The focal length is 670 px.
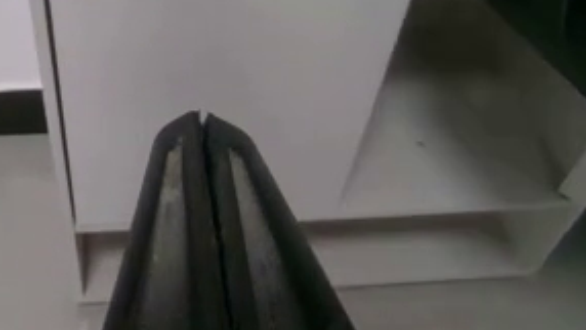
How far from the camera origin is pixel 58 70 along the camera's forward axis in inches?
15.36

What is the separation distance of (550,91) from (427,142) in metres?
0.114

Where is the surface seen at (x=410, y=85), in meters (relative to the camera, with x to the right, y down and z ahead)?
(0.108, -0.077, 0.681)

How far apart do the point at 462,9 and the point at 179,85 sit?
41.7 cm

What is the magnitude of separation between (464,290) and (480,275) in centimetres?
2.4

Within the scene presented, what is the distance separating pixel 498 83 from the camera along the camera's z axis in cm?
70.1

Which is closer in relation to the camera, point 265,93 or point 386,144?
point 265,93

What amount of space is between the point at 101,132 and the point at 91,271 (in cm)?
21.8

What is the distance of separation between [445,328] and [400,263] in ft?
0.242

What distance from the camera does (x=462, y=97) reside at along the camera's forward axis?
681 mm

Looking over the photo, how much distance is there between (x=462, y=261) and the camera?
72.3 cm

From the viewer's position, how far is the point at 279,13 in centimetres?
40.5

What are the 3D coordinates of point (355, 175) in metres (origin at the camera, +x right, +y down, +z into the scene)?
(0.050, 0.009, 0.607)

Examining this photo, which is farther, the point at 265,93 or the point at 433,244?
the point at 433,244

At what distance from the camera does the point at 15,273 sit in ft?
1.996

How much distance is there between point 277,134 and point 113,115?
0.393 ft

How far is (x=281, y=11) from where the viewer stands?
15.92 inches

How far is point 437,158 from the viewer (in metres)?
0.635

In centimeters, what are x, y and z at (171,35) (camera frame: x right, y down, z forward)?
(-7.4, -7.8, 39.5)

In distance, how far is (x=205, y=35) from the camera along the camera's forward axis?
403mm

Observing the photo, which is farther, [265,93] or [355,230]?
[355,230]
